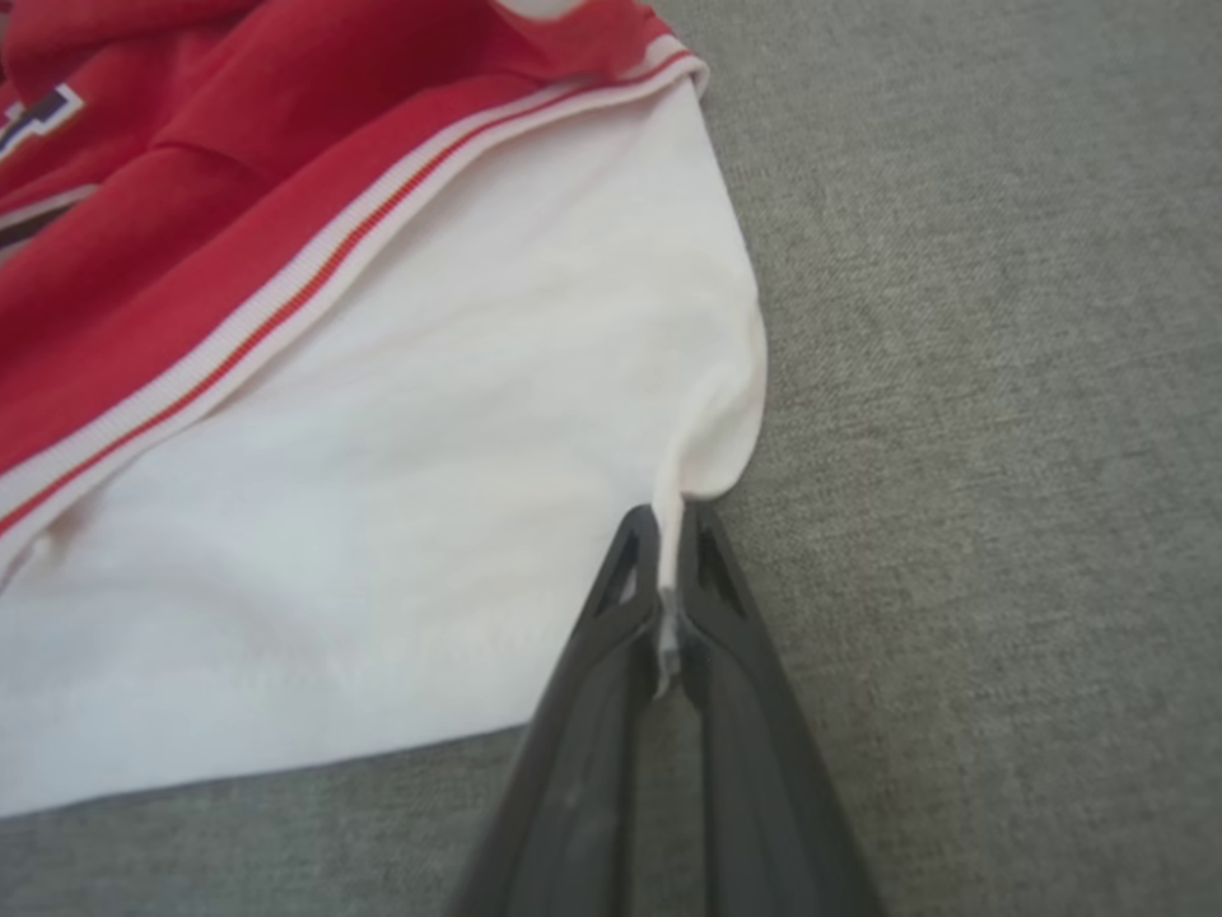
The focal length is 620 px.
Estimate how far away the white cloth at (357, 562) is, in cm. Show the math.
Physical size ≈ 13.2 cm
Edges: (78, 800), (740, 236)
Size in the image = √((740 - 78)² + (800 - 236)²) = 870 px
Depth = focal length × physical size / size in the image = 620 × 13.2 / 870 = 9.4 cm
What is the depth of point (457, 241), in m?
0.112
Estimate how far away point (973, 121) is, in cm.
11.6
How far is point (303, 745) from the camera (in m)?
0.085
